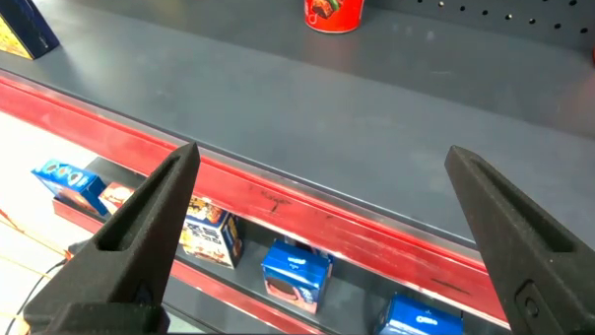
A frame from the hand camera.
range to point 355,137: 27.9 centimeters.
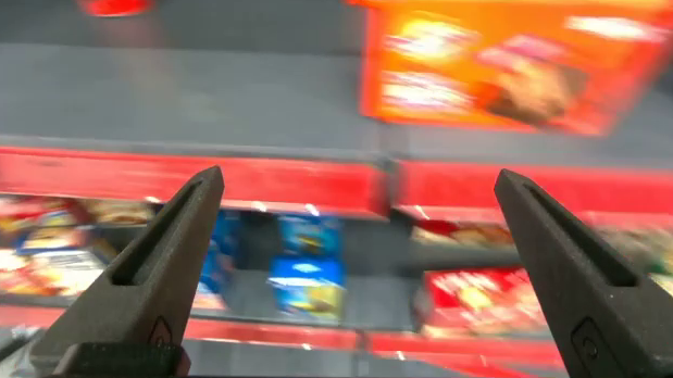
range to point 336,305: 55.3 centimeters.
